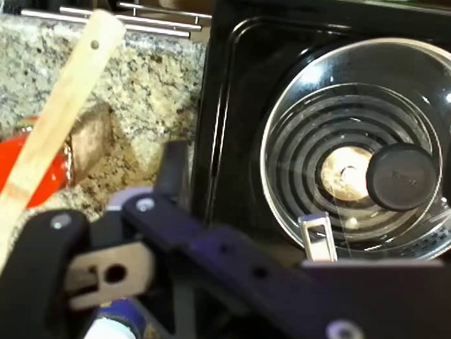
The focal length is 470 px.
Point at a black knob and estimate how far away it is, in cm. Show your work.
Position in the image: (402, 176)
Endpoints: (399, 143), (404, 211)
Size in the image = √((404 − 399)² + (211 − 143)²) = 68 px
True size ≈ 5.2 cm
Distance from the camera = focal length × true size ÷ size in the image = 470 × 5.2 ÷ 68 = 35.9 cm
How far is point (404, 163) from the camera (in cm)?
34.9
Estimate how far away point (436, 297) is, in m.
0.088
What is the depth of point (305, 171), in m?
0.435
